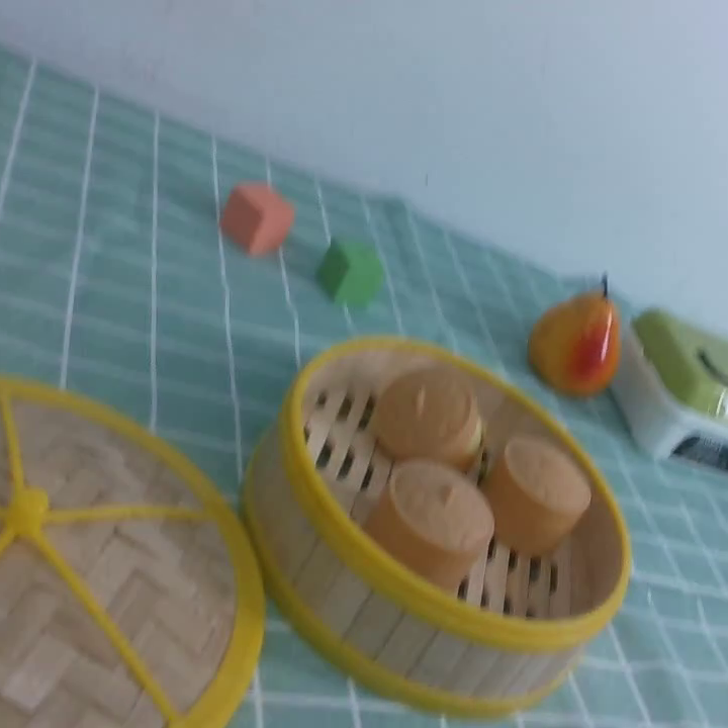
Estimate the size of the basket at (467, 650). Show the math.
Actual size ≈ 19.5 cm
Edge pixels: (275, 424), (589, 639)
Size in the image = √((589 - 275)² + (639 - 424)²) = 381 px
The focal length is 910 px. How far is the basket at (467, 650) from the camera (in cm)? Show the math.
Depth = focal length · actual size / size in the image = 910 · 19.5 / 381 = 46.6 cm
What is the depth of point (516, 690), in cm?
46.3
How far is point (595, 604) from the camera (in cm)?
51.1
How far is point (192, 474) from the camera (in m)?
0.463
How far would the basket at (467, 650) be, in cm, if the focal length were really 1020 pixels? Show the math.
Depth = focal length · actual size / size in the image = 1020 · 19.5 / 381 = 52.2 cm
